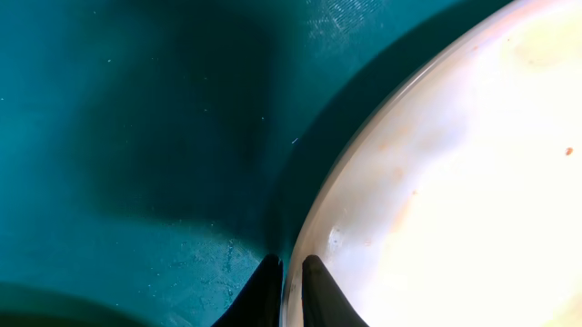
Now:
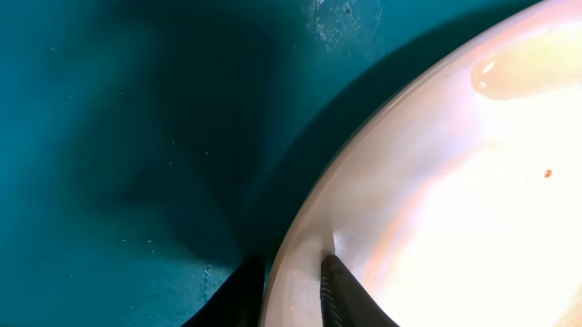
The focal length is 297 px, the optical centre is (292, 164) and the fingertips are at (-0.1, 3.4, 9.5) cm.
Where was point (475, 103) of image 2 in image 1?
[501, 72]
